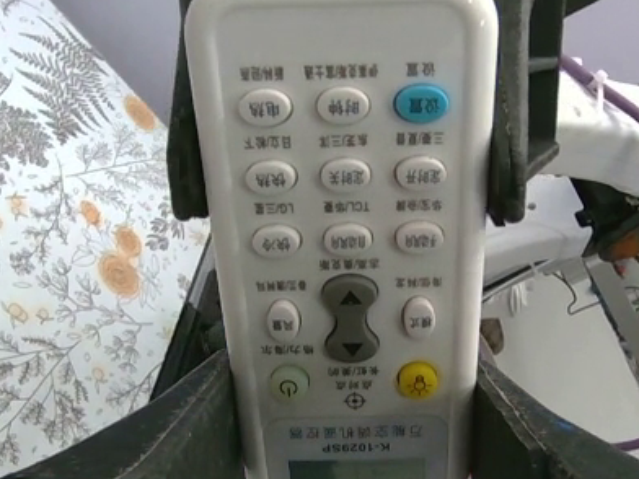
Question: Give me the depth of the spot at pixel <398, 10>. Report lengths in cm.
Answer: ~10.1cm

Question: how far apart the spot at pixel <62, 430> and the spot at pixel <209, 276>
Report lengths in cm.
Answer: ~24.6cm

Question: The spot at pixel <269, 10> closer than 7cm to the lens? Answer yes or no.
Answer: No

